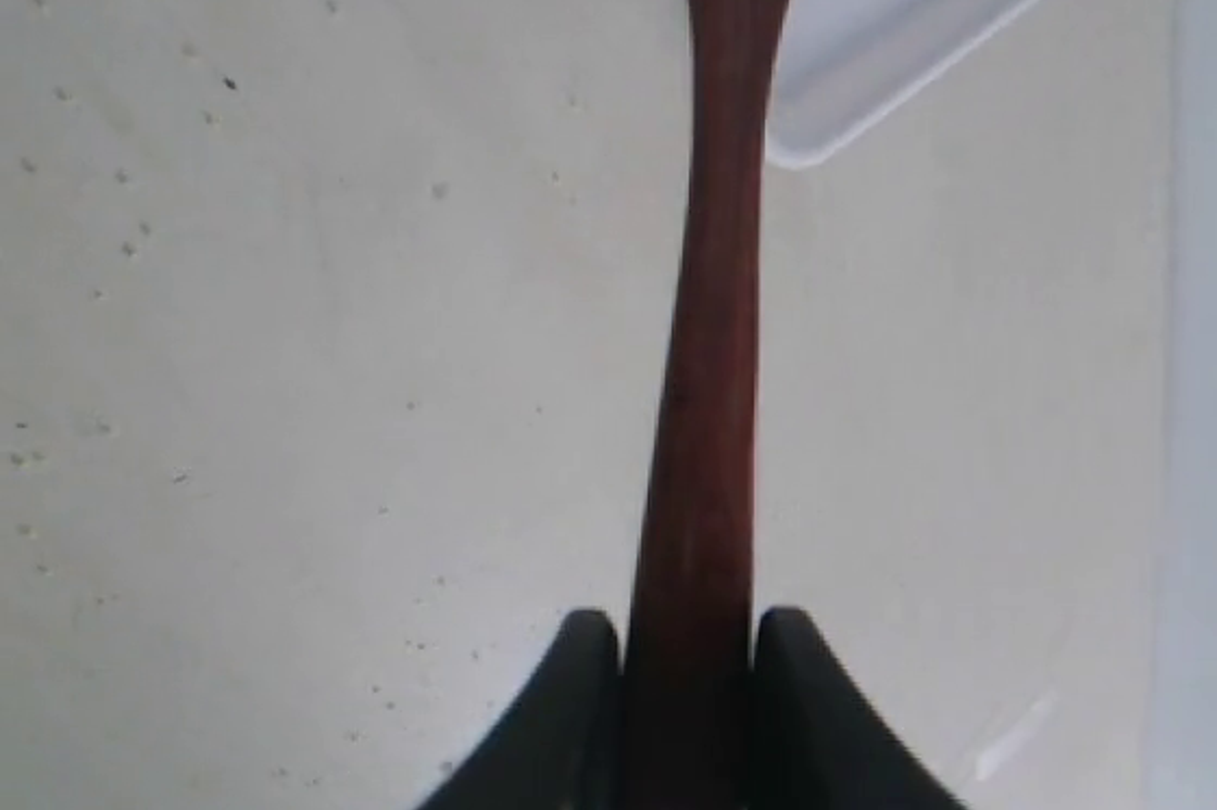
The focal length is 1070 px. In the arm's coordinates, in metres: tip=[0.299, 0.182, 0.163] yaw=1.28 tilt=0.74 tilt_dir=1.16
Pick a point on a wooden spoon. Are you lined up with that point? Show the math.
Wooden spoon: at (700, 361)
Going straight down, the gripper lands at: (147, 284)
Offset right in the picture ≈ 0.006 m
Offset up in the picture ≈ 0.036 m (as if seen from straight overhead; perspective puts the point's pixel below the landing spot)
Picture right, in the arm's axes = (cos(yaw), sin(yaw)) = (cos(1.28), sin(1.28)) = (0.287, 0.958)
Picture up, in the arm's axes = (-sin(yaw), cos(yaw)) = (-0.958, 0.287)
Move = offset right · picture right + offset up · picture up = 0.006 · (0.287, 0.958) + 0.036 · (-0.958, 0.287) = (-0.033, 0.016) m
New position = tip + move = (0.299, 0.182) + (-0.033, 0.016) = (0.266, 0.198) m
Distance to move = √((-0.033)² + 0.016²) = 0.037 m
Lined up (within 0.02 m)? 0.037 ≥ 0.02, so no
